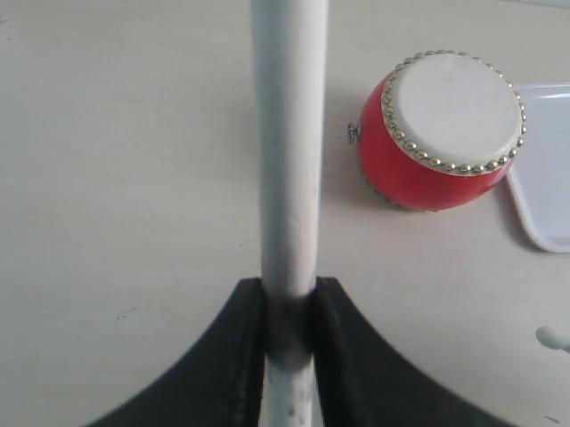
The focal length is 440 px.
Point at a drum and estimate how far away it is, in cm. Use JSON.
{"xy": [440, 129], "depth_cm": 35.5}
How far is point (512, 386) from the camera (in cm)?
38.3
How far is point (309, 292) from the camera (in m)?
0.104
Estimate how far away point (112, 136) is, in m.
0.452
